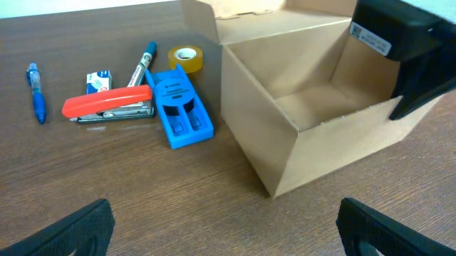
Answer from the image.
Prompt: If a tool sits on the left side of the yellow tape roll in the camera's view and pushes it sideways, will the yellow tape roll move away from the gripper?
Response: No.

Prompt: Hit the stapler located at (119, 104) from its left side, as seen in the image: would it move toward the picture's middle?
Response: Yes.

